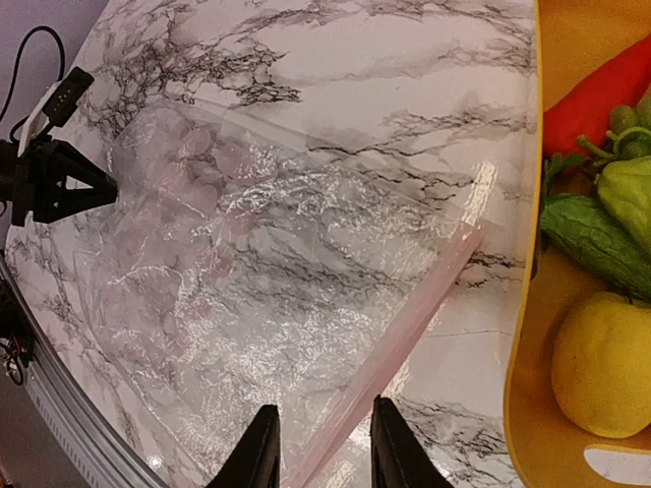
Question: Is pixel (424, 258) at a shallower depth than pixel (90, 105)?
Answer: yes

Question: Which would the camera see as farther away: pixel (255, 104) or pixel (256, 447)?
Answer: pixel (255, 104)

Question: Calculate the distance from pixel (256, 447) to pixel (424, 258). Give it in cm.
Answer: Roughly 17.1 centimetres in a straight line.

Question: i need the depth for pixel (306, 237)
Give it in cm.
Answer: Close to 24.8 centimetres.

